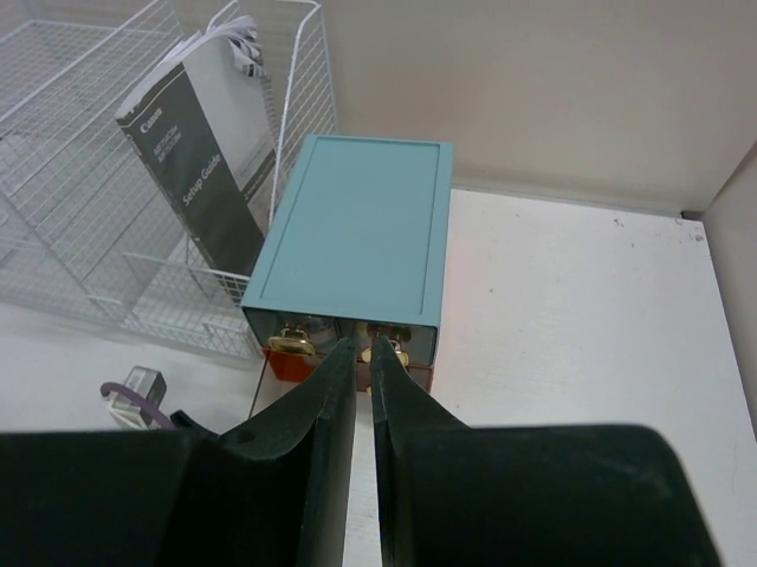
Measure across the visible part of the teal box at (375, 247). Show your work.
Real size ~ 16.0 cm
Edge pixels: (267, 237), (445, 255)
Size in the image = sqrt((445 - 267)**2 + (255 - 237)**2) = 179 px
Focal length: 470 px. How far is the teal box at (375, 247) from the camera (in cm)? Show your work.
Depth = focal length * real size / size in the image = 470 * 16.0 / 179 = 42.0 cm
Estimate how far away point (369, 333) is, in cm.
38.5
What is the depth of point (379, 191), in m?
0.455
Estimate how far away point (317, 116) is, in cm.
58.6
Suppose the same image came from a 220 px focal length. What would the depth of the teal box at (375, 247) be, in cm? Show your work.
Depth = focal length * real size / size in the image = 220 * 16.0 / 179 = 19.7 cm
